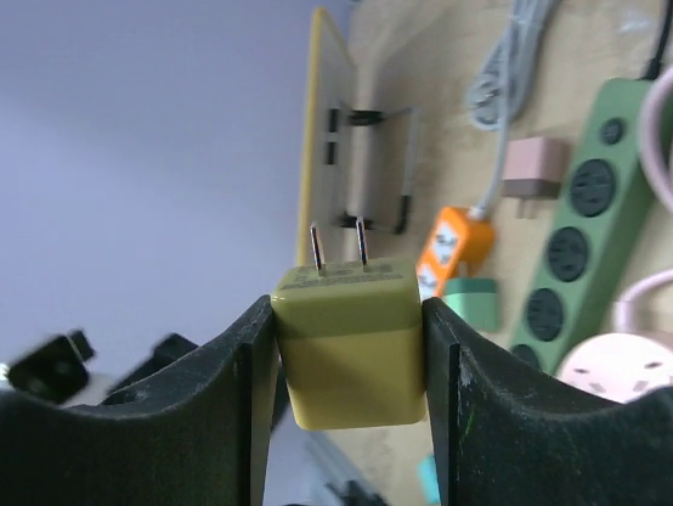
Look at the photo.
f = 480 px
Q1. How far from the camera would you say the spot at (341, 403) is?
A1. 14 cm

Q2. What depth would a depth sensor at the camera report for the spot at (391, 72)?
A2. 64 cm

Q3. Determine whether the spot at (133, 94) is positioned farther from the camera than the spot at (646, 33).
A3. yes

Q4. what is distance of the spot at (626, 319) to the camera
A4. 28 cm

